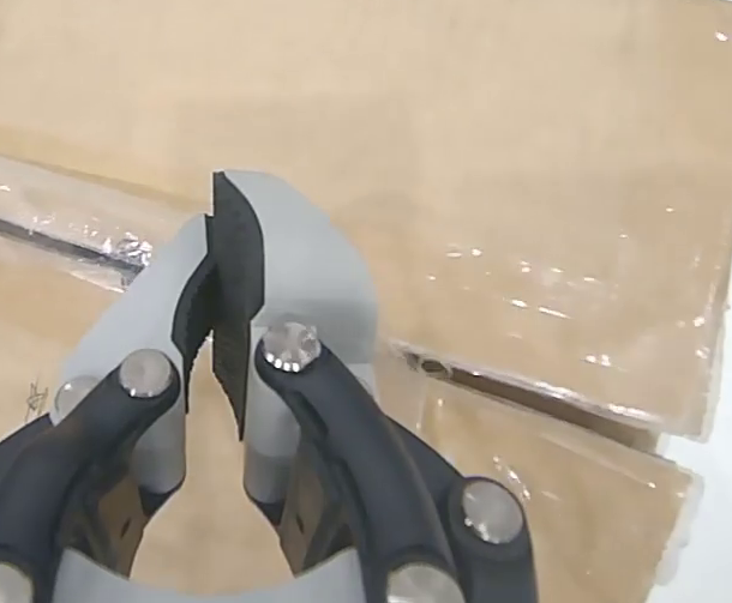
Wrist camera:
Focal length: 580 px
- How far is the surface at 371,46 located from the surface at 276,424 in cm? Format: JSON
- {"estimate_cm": 13.6}
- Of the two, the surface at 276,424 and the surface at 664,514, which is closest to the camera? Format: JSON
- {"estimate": "surface at 276,424"}
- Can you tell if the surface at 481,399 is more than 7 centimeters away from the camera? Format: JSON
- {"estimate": true}
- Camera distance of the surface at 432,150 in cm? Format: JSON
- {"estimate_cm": 17.7}
